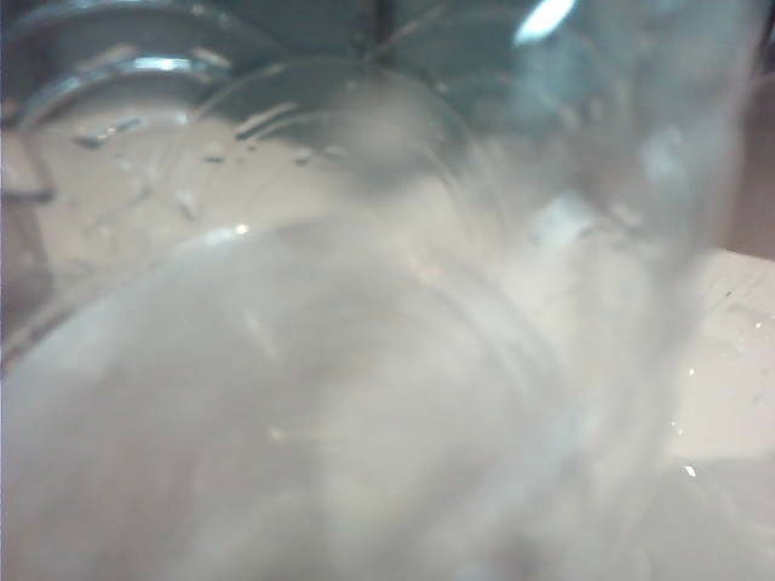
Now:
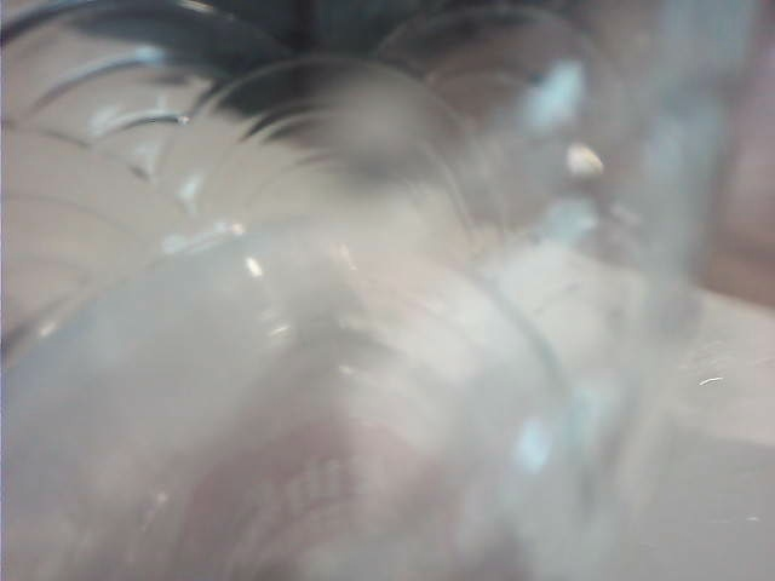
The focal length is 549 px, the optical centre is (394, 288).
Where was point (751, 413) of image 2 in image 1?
[757, 335]
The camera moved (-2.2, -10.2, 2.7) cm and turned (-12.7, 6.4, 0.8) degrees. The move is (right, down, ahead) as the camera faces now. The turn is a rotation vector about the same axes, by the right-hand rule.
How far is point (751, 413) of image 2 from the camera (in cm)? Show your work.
In image 1: (757, 335)
Lens distortion: small
Without the rotation = (757, 335) rotated by (12.7, -6.4, -0.8) degrees = (676, 209)
Shift in y = 209 − 413 = -204 px
Pixels from centre = 209 − 288 = -79 px
Depth = (focal length × move down − pixels from centre × move ahead) / shift = (549 × (-10.2) − (-79) × 2.7) / (-204) = (-5599.8 − (-213.3)) / (-204) = -5386.5 / (-204) = 26.4 cm
